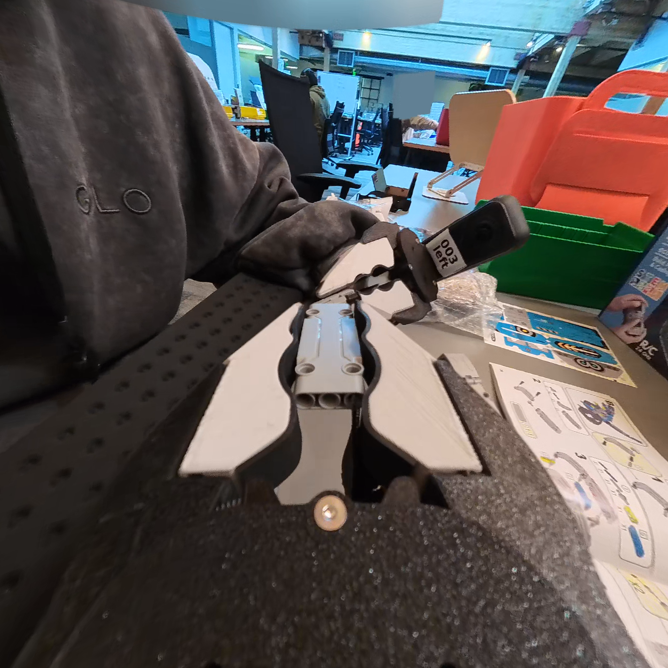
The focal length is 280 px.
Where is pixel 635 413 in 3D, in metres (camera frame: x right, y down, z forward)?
(0.312, 0.083, 0.290)

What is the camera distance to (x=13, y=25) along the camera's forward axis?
0.523 feet

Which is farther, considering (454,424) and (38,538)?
(38,538)

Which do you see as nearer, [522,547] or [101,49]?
[522,547]

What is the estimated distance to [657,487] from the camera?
203 mm

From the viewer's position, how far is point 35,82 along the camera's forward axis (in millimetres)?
171

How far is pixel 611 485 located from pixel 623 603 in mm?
72

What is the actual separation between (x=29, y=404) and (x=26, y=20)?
26.0cm

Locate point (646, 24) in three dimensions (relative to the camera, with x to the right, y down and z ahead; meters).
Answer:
(5.112, -5.061, 4.578)

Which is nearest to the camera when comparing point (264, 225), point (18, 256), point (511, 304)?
point (18, 256)

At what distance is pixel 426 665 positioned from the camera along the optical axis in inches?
1.43

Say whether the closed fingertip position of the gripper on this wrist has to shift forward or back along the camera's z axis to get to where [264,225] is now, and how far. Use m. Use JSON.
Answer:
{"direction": "forward", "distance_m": 0.246}

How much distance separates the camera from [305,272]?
36.7 centimetres

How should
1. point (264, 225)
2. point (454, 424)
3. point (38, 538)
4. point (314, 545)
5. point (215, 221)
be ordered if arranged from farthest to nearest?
1. point (264, 225)
2. point (215, 221)
3. point (38, 538)
4. point (454, 424)
5. point (314, 545)

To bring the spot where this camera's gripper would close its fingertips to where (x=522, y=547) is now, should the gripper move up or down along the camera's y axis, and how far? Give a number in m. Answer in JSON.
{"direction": "down", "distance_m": 0.053}

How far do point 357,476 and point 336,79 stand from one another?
20.799ft

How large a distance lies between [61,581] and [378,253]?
25.9cm

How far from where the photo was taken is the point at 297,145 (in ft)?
3.889

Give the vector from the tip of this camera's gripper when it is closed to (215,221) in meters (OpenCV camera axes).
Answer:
(-0.140, -0.119, 0.183)

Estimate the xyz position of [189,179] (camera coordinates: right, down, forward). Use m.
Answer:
(-0.159, -0.169, 0.307)

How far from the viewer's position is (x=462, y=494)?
0.058 m

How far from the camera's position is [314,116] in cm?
333.6

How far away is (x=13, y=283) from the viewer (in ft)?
0.619

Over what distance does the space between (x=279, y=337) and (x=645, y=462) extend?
12.51 inches

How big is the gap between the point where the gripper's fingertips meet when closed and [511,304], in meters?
0.412

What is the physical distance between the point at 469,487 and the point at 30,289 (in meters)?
0.287

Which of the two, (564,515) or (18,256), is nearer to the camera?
(564,515)
